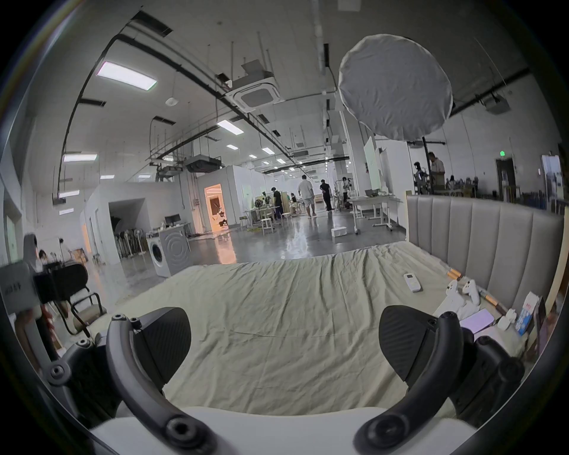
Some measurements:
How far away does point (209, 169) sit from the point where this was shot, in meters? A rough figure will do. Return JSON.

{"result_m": 7.26}

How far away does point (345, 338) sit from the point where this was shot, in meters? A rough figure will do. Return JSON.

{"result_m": 0.43}

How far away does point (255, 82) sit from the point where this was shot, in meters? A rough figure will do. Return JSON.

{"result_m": 2.40}

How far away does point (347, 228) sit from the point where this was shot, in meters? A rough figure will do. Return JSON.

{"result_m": 3.97}

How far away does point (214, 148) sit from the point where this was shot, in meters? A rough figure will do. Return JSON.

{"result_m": 7.62}

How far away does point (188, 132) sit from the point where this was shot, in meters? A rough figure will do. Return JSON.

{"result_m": 6.13}

